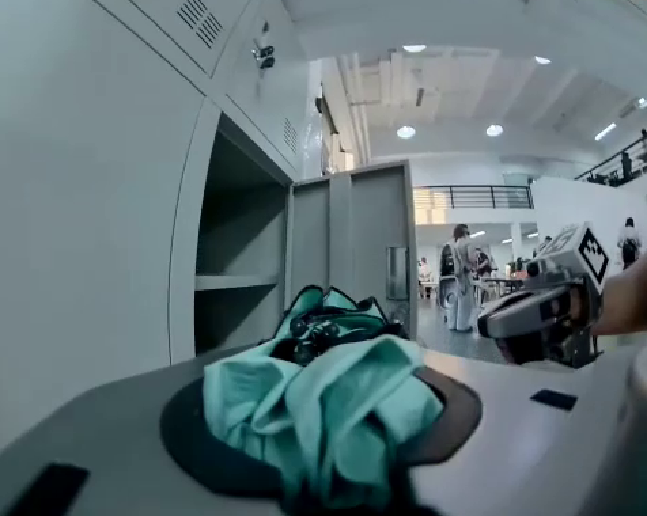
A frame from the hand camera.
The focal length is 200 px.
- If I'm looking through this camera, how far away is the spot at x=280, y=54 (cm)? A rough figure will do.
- About 33 centimetres
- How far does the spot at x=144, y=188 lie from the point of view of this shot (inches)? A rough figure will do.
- About 5 inches
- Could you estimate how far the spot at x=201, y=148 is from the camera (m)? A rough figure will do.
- About 0.19 metres
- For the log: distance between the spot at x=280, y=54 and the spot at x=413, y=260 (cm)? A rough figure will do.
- About 52 centimetres
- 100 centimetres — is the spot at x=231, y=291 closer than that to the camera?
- Yes
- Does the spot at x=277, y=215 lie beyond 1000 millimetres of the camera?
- No
